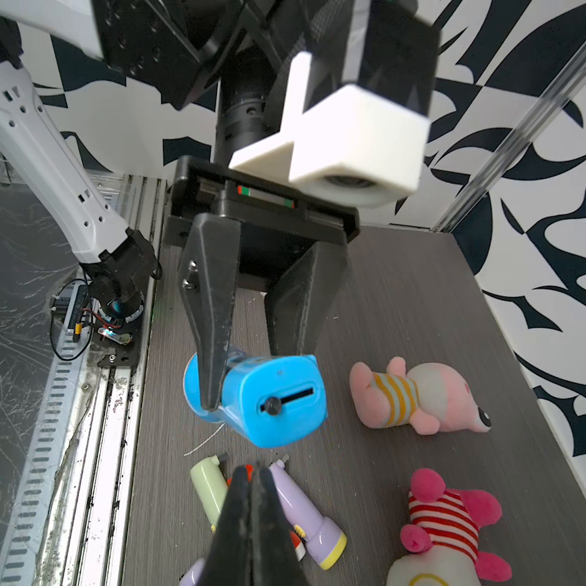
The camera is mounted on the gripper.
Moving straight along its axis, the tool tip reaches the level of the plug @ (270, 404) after 3 centimetres.
